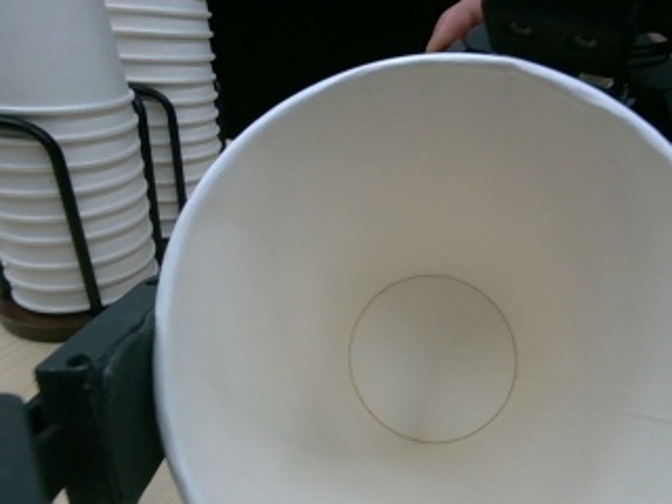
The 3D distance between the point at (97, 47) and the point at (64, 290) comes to 13.5 cm.
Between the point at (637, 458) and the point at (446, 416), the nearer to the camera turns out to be the point at (637, 458).
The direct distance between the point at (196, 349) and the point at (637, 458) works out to 7.0 cm.
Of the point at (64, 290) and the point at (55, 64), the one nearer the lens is the point at (55, 64).
